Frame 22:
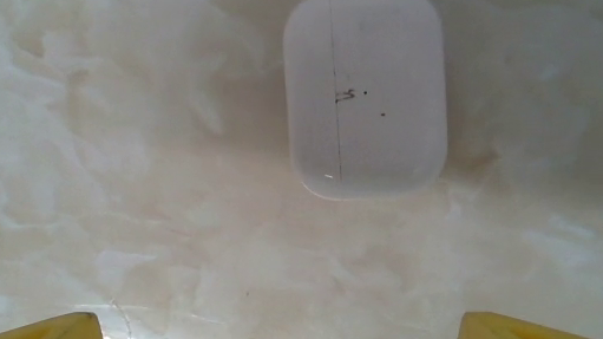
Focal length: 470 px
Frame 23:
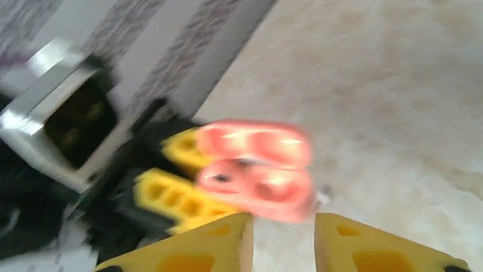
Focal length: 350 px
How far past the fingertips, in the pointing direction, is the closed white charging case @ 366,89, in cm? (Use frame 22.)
5.1
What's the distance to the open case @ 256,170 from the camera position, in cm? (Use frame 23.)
17.2
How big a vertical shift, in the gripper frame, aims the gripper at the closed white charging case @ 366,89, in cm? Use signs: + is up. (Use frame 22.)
3.5
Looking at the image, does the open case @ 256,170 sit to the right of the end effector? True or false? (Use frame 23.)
False
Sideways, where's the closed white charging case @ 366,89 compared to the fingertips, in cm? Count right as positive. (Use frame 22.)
2.3
